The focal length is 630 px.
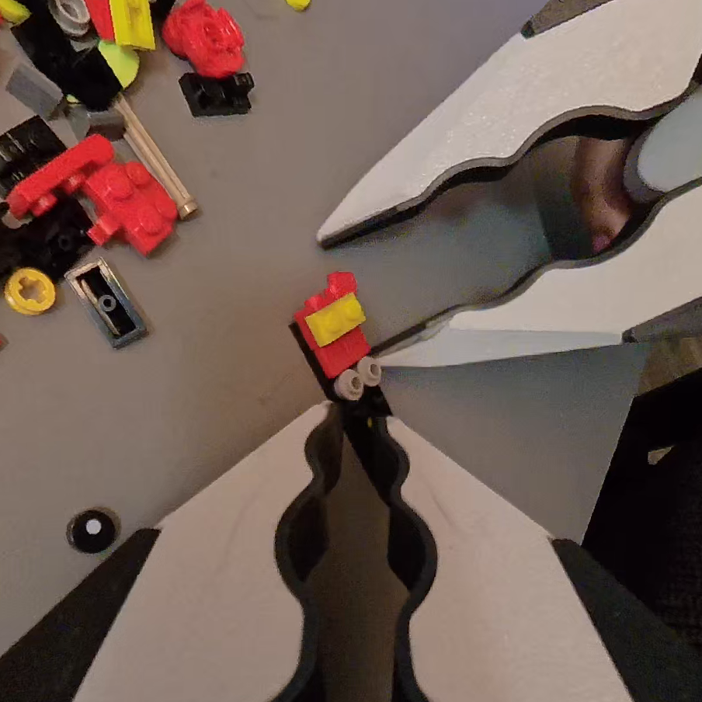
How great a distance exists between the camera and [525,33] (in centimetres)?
15.8

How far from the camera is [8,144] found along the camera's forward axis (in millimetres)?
119

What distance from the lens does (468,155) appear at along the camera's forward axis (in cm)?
15.9

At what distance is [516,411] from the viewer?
0.724 feet

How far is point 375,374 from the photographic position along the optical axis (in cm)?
16.8

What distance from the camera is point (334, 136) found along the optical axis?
7.45 inches

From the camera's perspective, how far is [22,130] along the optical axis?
4.93 inches

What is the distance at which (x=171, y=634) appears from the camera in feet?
0.241
